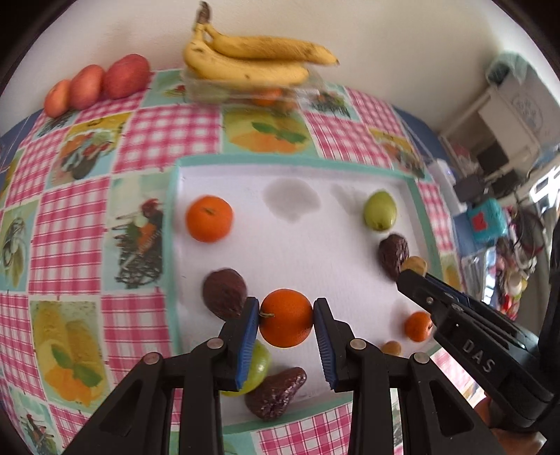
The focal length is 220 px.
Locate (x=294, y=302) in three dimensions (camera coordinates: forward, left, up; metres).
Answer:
(0.119, -0.006, -0.032)

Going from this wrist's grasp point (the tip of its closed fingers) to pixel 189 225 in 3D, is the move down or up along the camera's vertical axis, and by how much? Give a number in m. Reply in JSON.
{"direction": "up", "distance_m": 0.051}

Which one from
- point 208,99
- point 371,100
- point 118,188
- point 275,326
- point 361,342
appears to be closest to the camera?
point 361,342

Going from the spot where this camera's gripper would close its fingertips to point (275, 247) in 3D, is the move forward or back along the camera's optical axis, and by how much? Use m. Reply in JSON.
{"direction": "forward", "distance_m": 0.062}

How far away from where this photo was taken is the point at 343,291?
0.656ft

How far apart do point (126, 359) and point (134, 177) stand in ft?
0.57

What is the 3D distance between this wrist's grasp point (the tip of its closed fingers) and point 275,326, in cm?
1.9

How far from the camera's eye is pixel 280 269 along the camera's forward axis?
0.619 ft

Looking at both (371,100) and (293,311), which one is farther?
(371,100)

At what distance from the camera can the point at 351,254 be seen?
0.21m

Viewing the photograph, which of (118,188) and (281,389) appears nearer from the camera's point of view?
(281,389)

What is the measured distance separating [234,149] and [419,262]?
21.0 centimetres

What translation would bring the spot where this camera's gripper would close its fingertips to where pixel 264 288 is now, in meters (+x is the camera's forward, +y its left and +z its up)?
(0.049, 0.016, -0.001)

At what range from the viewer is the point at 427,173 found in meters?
0.32

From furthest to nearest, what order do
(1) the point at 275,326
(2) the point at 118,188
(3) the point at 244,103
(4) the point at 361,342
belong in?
1. (3) the point at 244,103
2. (2) the point at 118,188
3. (1) the point at 275,326
4. (4) the point at 361,342

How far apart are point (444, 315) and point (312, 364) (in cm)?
12.7

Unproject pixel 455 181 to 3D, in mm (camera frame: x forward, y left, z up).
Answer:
(320, -352, 133)

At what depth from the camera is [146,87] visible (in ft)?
0.72

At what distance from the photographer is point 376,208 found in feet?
0.68

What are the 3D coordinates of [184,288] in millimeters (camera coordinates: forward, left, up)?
(160, 80, -34)

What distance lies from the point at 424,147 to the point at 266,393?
1.653ft

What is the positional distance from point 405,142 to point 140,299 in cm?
48.8

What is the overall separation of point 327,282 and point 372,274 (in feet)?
0.19

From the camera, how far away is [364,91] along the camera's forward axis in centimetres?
36.9

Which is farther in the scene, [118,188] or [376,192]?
[376,192]

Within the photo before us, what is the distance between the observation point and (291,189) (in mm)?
215

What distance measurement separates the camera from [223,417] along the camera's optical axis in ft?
0.44
